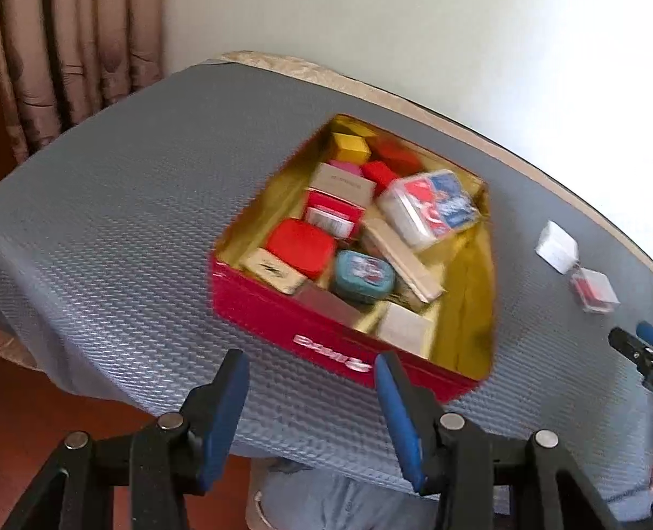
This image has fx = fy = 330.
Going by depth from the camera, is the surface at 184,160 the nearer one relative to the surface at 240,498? yes
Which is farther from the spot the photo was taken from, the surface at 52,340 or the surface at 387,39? surface at 387,39
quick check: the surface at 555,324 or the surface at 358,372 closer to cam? surface at 358,372
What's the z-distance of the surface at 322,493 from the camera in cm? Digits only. 29.2
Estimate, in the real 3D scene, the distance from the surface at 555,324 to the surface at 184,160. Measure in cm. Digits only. 44.1
